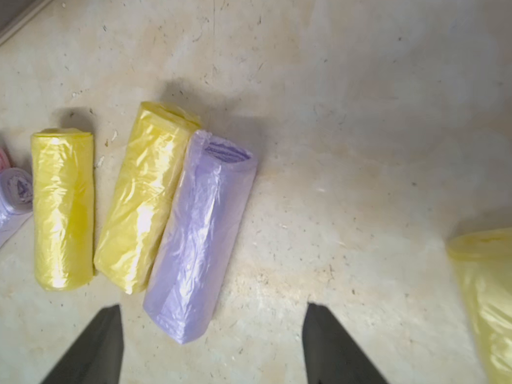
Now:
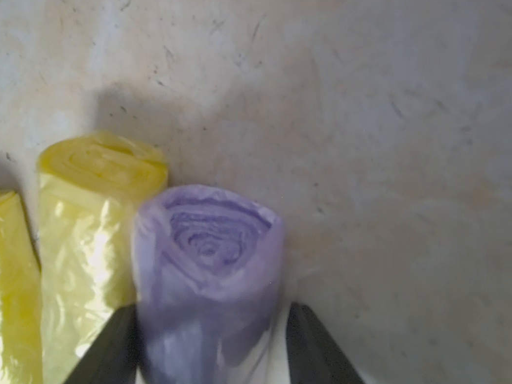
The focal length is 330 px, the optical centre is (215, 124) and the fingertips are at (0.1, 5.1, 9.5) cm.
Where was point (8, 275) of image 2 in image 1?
[80, 181]
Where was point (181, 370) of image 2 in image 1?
[202, 208]
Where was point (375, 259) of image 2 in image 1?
[297, 181]
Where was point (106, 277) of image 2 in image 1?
[166, 168]
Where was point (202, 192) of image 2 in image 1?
[218, 140]
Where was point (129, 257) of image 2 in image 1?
[183, 158]
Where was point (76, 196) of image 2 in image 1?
[162, 123]
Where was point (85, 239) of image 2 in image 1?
[162, 145]
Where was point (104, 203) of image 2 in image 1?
[176, 128]
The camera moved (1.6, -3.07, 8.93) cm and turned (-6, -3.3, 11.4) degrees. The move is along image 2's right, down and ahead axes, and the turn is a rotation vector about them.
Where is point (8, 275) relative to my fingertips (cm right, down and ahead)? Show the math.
In image 1: (80, 181)
Lens distortion: small
With the camera's turn undone = (80, 181) rotated by (6, 3.3, -11.4) degrees = (114, 168)
Parallax in y = 168 − 275 = -107 px
Pixels from centre = 168 − 124 = 44 px
Depth = (focal length × move down − pixels from centre × move ahead) / parallax = (330 × (-3.07) − 44 × 8.93) / (-107) = (-1013.1 − 392.92) / (-107) = -1406.02 / (-107) = 13.1 cm
Right of the camera ≈ -8.2 cm
Down from the camera ≈ 5.5 cm
From the fingertips = (right, down, depth) − fingertips = (-8.2, 5.5, 13.1) − (0.1, 5.1, 9.5) = (-8.3, 0.4, 3.6) cm
Is that point where the fingertips would close? no
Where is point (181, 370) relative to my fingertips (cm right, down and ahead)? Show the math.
In image 1: (202, 208)
Lens distortion: small
With the camera's turn undone = (202, 208) rotated by (6, 3.3, -11.4) degrees = (234, 171)
Parallax in y = 171 − 370 = -199 px
Pixels from centre = 171 − 124 = 47 px
Depth = (focal length × move down − pixels from centre × move ahead) / parallax = (330 × (-3.07) − 47 × 8.93) / (-199) = (-1013.1 − 419.71) / (-199) = -1432.81 / (-199) = 7.2 cm
Right of the camera ≈ -0.7 cm
Down from the camera ≈ 5.0 cm
From the fingertips = (right, down, depth) − fingertips = (-0.7, 5.0, 7.2) − (0.1, 5.1, 9.5) = (-0.8, -0.1, -2.3) cm
Is that point where the fingertips would close? maybe
